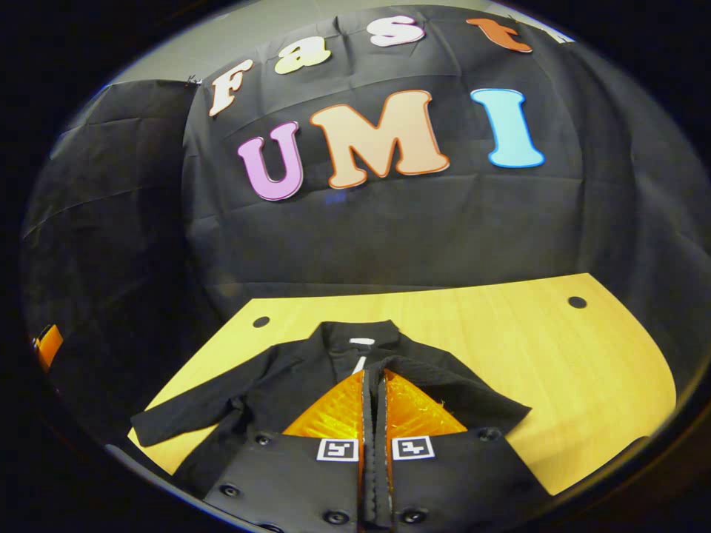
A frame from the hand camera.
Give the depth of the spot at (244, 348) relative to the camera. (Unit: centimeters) 54.3
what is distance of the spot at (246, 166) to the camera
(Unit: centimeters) 76.8
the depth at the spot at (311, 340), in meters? 0.495
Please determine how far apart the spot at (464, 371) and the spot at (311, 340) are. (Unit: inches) 12.6
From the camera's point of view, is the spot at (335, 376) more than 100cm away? No.
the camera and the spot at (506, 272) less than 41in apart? Yes.
